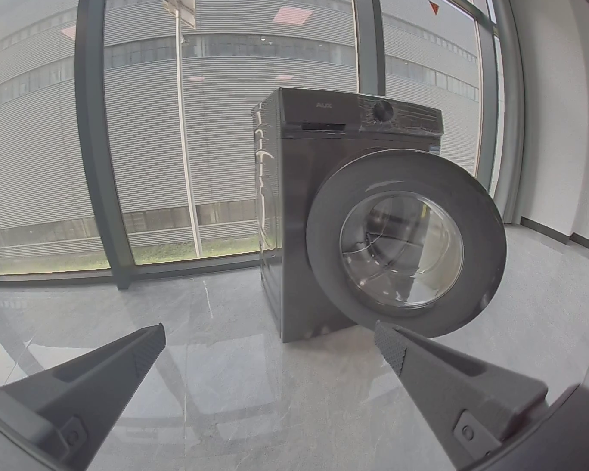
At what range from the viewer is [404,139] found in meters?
0.61

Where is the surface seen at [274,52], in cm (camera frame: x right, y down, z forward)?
(-7.7, -93.1, 92.0)

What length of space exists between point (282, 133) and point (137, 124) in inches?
34.18

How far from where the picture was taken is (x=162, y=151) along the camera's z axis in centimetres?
94.6

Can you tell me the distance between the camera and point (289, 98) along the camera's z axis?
1.511 ft

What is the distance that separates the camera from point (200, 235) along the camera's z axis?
1.19 meters

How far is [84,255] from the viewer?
969mm

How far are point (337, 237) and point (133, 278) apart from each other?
3.766 feet

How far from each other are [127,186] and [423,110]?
4.368ft

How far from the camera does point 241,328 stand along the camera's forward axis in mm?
869

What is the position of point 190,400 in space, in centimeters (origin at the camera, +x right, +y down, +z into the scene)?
(-30.2, 52.4, 56.6)

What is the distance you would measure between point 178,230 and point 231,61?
3.093ft

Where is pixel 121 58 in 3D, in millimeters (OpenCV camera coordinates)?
(-812, -850, 677)

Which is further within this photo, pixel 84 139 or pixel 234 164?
pixel 234 164

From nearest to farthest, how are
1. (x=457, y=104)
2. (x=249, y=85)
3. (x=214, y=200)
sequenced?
1. (x=249, y=85)
2. (x=214, y=200)
3. (x=457, y=104)

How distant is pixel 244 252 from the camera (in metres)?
1.33

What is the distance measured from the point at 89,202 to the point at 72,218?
0.16 m

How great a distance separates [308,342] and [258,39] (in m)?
1.41

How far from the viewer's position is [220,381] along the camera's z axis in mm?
644

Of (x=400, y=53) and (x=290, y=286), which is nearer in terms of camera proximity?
(x=290, y=286)

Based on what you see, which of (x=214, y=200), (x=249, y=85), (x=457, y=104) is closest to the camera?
(x=249, y=85)

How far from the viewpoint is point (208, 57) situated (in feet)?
2.72

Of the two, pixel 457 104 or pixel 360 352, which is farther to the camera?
pixel 457 104
